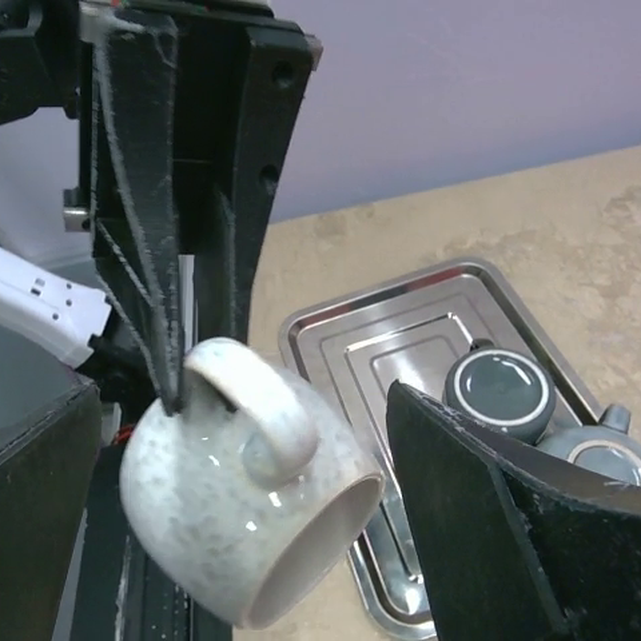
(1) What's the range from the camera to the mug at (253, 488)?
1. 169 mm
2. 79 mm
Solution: 1.
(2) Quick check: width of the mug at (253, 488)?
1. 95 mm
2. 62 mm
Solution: 1.
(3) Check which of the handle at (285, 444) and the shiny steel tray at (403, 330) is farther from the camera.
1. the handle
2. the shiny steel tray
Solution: 2.
